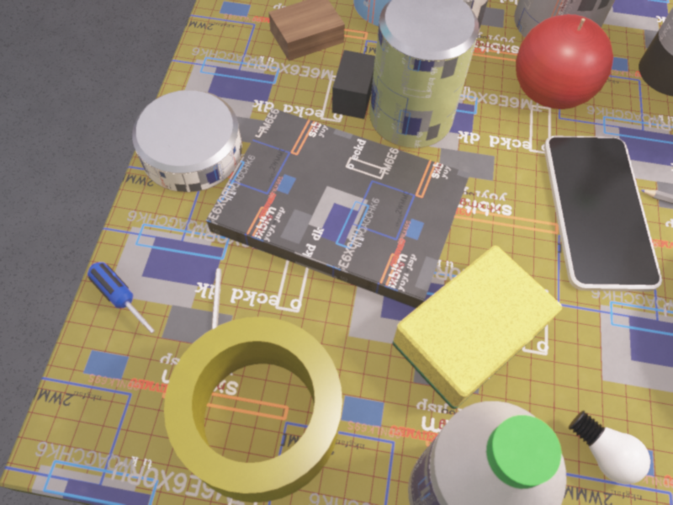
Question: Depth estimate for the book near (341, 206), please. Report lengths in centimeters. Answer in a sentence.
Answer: The estimated depth of the book near (341, 206) from the camera is 48.7 centimeters.

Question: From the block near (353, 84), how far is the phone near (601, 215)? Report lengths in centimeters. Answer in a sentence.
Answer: Taking depth into account, the block near (353, 84) and the phone near (601, 215) are 23.0 centimeters apart.

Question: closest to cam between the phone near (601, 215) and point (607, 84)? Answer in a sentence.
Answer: From the camera's viewpoint, the closer of the phone near (601, 215) and point (607, 84) is the phone near (601, 215).

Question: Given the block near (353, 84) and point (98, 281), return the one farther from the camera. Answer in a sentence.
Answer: Comparing point (98, 281) and the block near (353, 84), the more distant object is the block near (353, 84).

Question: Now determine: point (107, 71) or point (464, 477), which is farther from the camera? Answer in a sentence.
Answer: Seen from the camera, of point (107, 71) and point (464, 477) the further one is point (107, 71).

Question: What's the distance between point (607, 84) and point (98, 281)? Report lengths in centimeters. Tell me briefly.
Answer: Between point (607, 84) and point (98, 281), the distance is 47.9 centimeters.

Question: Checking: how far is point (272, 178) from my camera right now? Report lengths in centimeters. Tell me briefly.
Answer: Looking through the camera, point (272, 178) is about 49.8 centimeters away.

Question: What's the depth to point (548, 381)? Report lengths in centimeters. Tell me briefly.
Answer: The z-distance from the camera to point (548, 381) is 44.4 centimeters.

